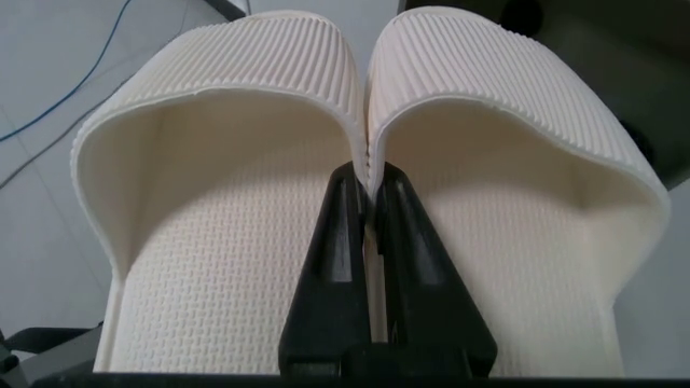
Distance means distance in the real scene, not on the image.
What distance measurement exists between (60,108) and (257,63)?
1.22 metres

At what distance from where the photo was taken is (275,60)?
163 mm

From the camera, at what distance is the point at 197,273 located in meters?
0.16

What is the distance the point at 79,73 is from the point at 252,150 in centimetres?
128.1

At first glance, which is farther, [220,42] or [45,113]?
[45,113]

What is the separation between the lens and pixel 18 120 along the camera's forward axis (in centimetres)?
100.9

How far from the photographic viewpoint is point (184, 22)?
4.175 ft

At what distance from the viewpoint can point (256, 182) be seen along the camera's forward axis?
0.21 metres

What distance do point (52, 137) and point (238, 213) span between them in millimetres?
1128

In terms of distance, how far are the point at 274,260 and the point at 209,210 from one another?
0.05m

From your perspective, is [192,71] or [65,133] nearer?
[192,71]

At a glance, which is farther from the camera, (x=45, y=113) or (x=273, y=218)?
(x=45, y=113)

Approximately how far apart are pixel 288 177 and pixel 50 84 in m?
1.31

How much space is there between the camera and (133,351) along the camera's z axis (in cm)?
12.5

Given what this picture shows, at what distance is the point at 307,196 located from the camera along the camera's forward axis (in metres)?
0.21

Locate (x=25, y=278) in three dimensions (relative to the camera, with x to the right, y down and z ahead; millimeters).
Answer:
(-706, 190, 778)

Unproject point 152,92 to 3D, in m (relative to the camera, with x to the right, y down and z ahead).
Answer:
(-0.082, -0.043, 0.150)

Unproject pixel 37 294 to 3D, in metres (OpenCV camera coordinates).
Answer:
(-0.665, 0.221, 0.760)

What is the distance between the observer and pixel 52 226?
2.832 feet

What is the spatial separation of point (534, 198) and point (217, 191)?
7.27 inches

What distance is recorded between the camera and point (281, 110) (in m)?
0.21
